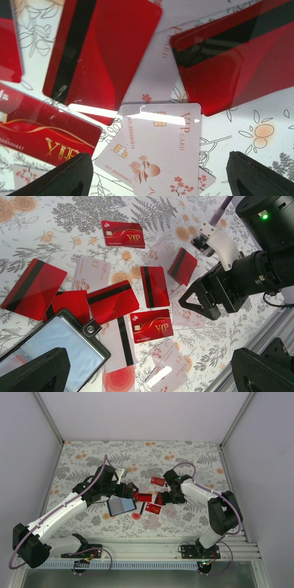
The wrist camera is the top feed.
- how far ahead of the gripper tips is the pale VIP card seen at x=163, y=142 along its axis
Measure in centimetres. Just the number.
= 3.2
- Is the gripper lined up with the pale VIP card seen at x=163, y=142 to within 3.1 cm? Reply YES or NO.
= YES
